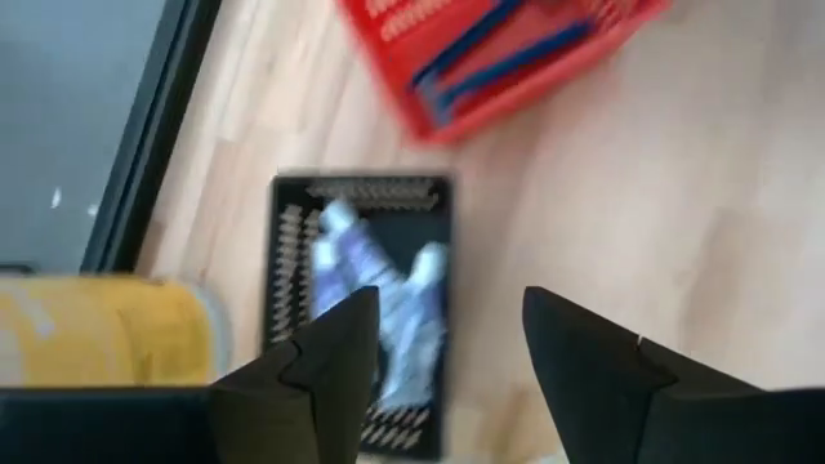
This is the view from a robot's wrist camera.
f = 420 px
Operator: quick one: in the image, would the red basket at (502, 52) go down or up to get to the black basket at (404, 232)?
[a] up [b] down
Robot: [b]
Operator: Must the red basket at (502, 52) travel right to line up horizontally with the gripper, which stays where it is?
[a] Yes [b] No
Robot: [b]
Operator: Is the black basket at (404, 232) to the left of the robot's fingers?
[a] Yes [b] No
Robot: [a]
